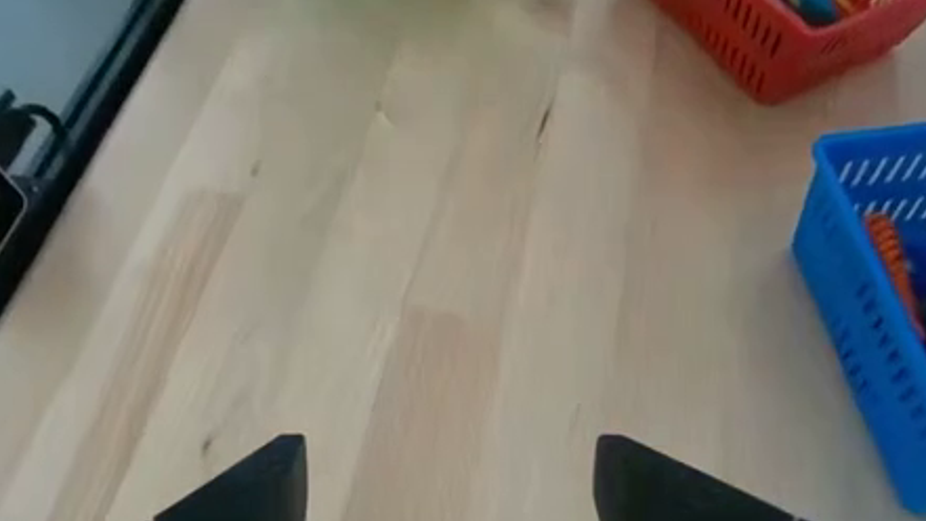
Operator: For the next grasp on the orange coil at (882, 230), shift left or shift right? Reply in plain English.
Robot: The orange coil at (882, 230) is positioned to the gripper's right.
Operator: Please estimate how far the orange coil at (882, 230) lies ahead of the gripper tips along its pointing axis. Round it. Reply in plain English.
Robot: Ignoring sideways offset, the orange coil at (882, 230) is ahead of the fingertips along the gripper's axis by 6 in.
